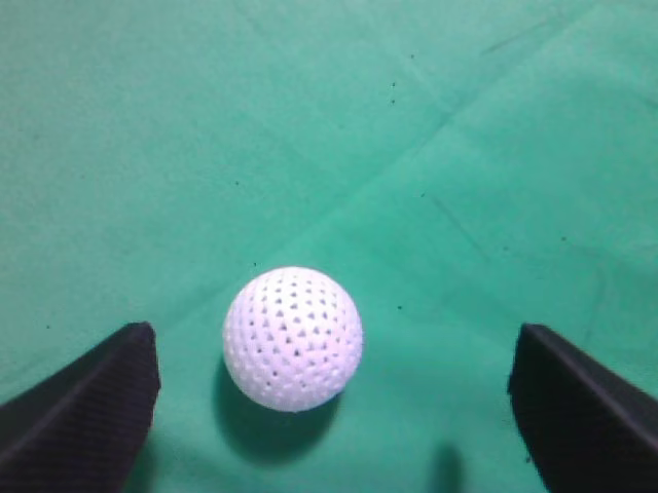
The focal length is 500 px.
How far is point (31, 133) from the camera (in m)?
0.176
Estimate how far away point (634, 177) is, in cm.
18.1
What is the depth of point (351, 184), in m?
0.177
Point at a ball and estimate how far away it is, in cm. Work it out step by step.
Position in the image: (293, 331)
Edge pixels: (293, 267), (293, 411)
Size in the image = 411 - 267 = 144 px
Physical size ≈ 3.9 cm
Depth = focal length · physical size / size in the image = 500 · 3.9 / 144 = 13.5 cm
